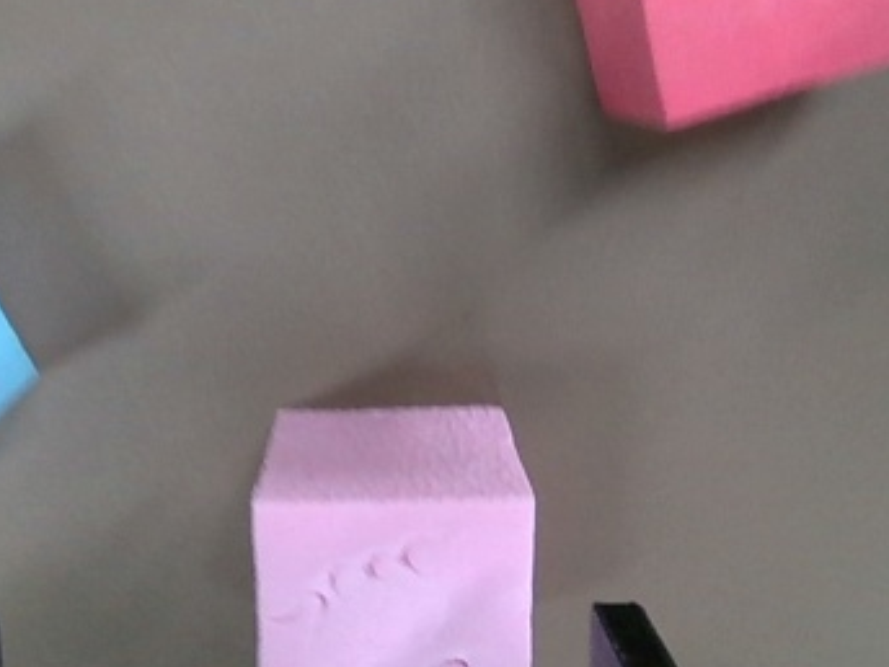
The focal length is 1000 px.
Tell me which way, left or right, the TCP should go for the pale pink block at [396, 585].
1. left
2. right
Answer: 2. right
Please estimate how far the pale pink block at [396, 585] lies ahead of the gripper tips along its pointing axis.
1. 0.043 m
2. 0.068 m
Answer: 1. 0.043 m
